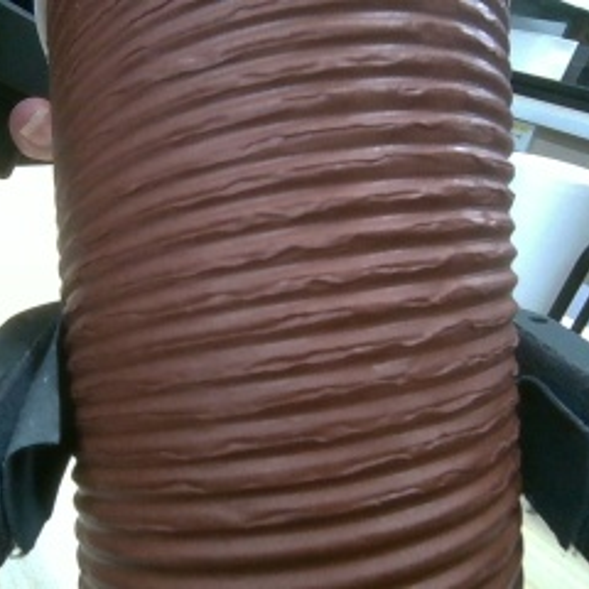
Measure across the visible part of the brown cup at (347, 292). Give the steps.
Real span ≈ 5.7 cm
Edge pixels: (66, 299), (512, 288)
Apparent span = √((512 − 66)² + (299 − 288)²) = 446 px
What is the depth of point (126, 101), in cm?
6.1
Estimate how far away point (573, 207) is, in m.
0.25
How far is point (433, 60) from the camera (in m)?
0.06
